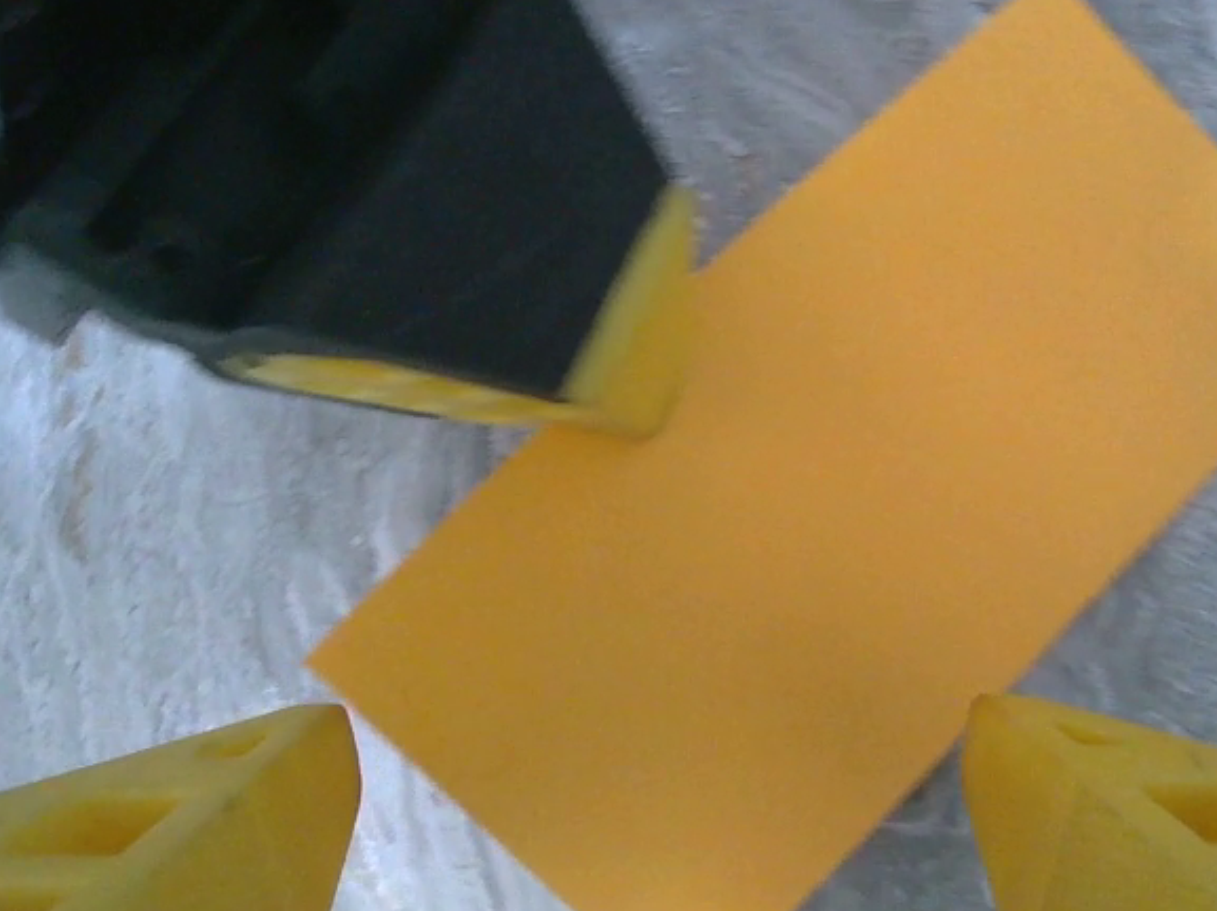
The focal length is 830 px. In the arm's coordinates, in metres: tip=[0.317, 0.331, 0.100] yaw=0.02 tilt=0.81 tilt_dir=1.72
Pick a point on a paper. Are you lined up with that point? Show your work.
Paper: at (680, 658)
Spot straight below the gripper: (696, 739)
Error right in the image ≈ -0.002 m
Error up in the image ≈ 0.012 m
Image right, in the arm's axes = (cos(yaw), sin(yaw)) = (cos(0.02), sin(0.02)) = (1.000, 0.020)
Image up, in the arm's axes = (-sin(yaw), cos(yaw)) = (-0.020, 1.000)
Move = error right * image right + error up * image up = -0.002 * (1.000, 0.020) + 0.012 * (-0.020, 1.000) = (-0.002, 0.012) m
New position = tip + move = (0.317, 0.331) + (-0.002, 0.012) = (0.315, 0.343) m
Distance to move = sqrt((-0.002)^2 + 0.012^2) = 0.012 m
Lined up (within 0.02 m)? 0.012 < 0.02, so yes
